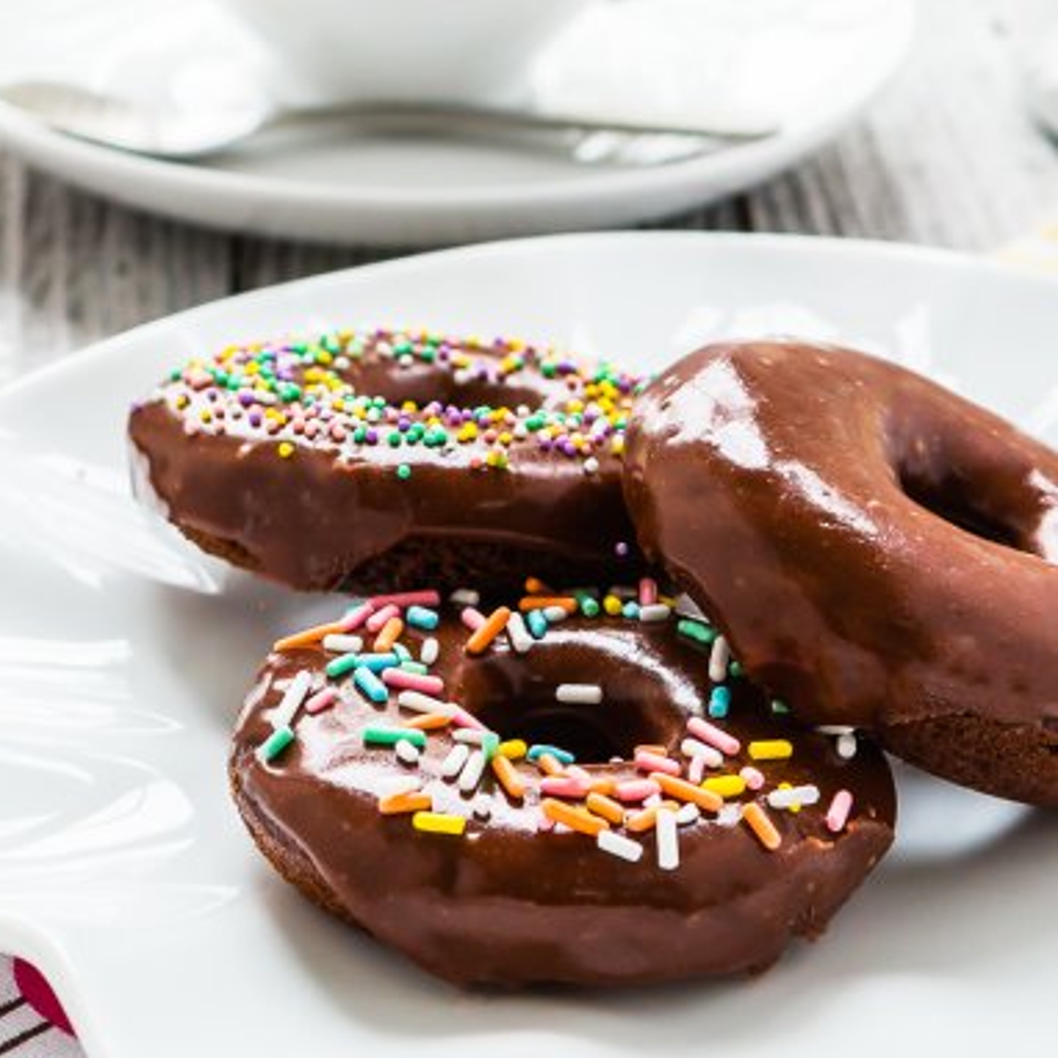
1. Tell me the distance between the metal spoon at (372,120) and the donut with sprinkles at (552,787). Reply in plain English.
The donut with sprinkles at (552,787) lies at a distance from the metal spoon at (372,120) of about 209mm.
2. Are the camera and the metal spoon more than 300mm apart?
Yes.
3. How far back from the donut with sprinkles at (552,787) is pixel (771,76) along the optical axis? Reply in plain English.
In this image, pixel (771,76) is behind the donut with sprinkles at (552,787) by roughly 212mm.
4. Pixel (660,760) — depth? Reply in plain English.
Judging by eye, pixel (660,760) is 399mm from the camera.
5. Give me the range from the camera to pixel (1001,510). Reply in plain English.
The range from the camera to pixel (1001,510) is 436mm.
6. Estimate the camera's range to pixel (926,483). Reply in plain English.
The range from the camera to pixel (926,483) is 438mm.
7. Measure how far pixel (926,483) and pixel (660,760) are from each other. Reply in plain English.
Pixel (926,483) and pixel (660,760) sit about 59mm from each other.
